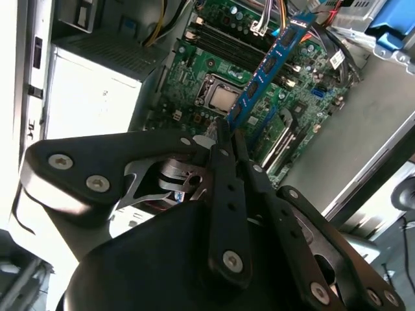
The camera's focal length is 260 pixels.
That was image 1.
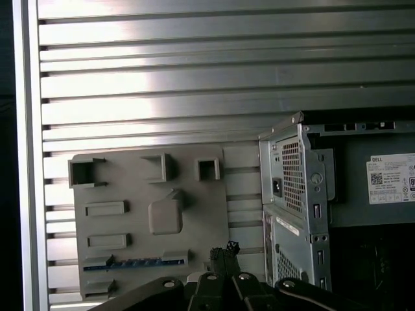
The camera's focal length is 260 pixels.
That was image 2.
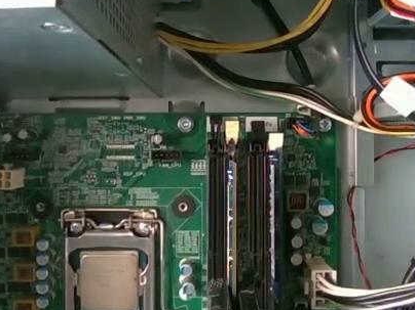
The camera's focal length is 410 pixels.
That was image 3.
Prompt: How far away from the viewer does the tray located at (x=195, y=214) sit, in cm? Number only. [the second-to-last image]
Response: 37.2

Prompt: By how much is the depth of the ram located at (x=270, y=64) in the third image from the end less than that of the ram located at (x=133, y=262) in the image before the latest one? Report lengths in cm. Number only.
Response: 20.5

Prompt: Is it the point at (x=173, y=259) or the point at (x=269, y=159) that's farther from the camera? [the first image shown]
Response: point at (x=269, y=159)

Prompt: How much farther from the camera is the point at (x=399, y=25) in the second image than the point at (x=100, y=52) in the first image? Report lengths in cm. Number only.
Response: 14.3

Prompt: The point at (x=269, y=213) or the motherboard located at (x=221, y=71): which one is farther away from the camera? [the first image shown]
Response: motherboard located at (x=221, y=71)

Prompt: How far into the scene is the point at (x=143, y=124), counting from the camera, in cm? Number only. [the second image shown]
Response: 38.0

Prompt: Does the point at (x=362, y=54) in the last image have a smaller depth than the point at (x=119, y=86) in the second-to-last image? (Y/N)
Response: Y

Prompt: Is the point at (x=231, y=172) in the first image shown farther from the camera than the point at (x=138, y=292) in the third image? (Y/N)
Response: N

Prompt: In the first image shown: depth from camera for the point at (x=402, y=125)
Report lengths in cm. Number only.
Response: 23.4

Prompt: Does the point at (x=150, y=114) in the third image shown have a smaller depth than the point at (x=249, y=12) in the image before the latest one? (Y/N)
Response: Y

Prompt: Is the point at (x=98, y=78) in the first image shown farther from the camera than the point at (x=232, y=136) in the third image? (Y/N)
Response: Y

